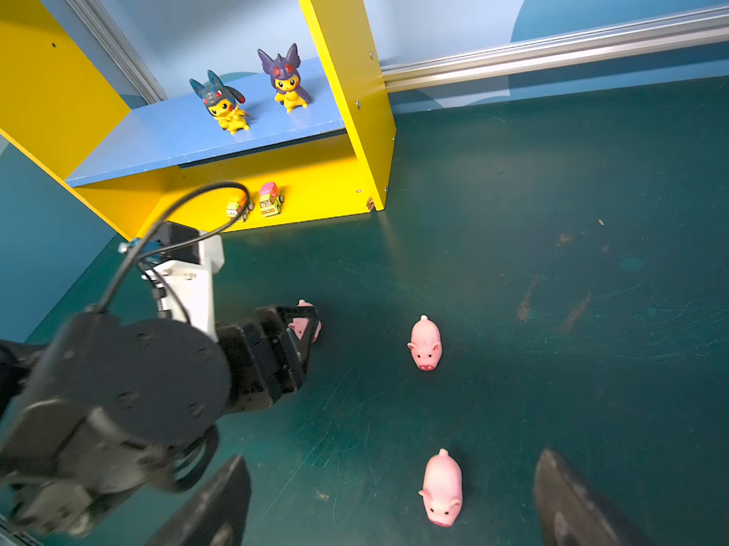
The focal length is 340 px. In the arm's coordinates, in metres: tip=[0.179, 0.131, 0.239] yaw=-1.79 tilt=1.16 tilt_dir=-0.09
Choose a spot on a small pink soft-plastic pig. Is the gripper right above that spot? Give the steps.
Small pink soft-plastic pig: pixel (439, 493)
Going straight down, the gripper lands at: (464, 540)
Offset right in the picture ≈ -0.013 m
Offset up in the picture ≈ 0.028 m
Picture right, in the arm's axes = (cos(yaw), sin(yaw)) = (cos(-1.79), sin(-1.79)) = (-0.217, -0.976)
Picture up, in the arm's axes = (-sin(yaw), cos(yaw)) = (0.976, -0.217)
Move = offset right · picture right + offset up · picture up = -0.013 · (-0.217, -0.976) + 0.028 · (0.976, -0.217) = (0.030, 0.007) m
Goal = tip + move = (0.179, 0.131) + (0.030, 0.007) = (0.209, 0.138) m
Length of the move = √(0.030² + 0.007²) = 0.031 m
Lined up (within 0.02 m)? 0.031 ≥ 0.02, so no
